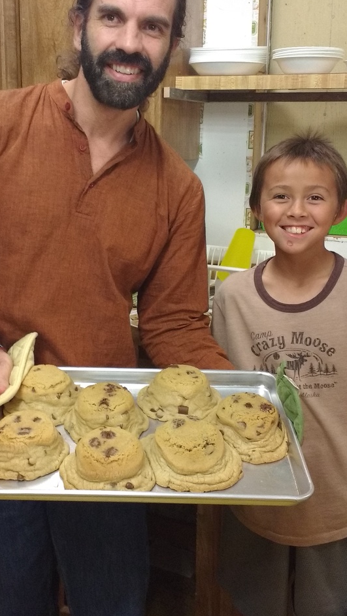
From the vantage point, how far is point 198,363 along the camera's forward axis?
129cm

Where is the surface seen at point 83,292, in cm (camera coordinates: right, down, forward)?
(-16, -3, 118)

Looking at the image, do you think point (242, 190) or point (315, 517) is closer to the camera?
point (315, 517)

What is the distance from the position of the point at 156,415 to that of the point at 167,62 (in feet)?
2.10

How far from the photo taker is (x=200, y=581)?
1.59m

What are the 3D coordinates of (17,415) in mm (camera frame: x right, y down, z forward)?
(-245, 168, 1040)

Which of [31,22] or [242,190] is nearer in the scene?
[31,22]

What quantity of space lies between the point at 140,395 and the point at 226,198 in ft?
3.97

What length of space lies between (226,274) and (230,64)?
2.04 ft

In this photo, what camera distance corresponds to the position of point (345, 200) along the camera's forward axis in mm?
1313

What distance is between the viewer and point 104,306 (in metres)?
1.20

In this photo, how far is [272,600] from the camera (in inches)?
53.8

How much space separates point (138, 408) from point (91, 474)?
22 cm

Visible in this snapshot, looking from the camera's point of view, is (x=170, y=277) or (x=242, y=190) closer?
(x=170, y=277)

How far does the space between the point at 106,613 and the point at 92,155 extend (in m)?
0.82

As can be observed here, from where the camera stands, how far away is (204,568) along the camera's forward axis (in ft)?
5.17

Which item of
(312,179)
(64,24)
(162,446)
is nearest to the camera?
(162,446)

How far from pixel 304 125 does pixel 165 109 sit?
0.54 metres

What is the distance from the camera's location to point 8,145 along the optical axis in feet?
3.73

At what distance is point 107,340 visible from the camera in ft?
4.03

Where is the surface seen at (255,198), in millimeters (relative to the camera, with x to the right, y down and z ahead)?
(162, -218, 1310)

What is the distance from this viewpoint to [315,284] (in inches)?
50.4

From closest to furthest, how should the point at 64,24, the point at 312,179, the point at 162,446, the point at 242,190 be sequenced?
the point at 162,446, the point at 312,179, the point at 64,24, the point at 242,190
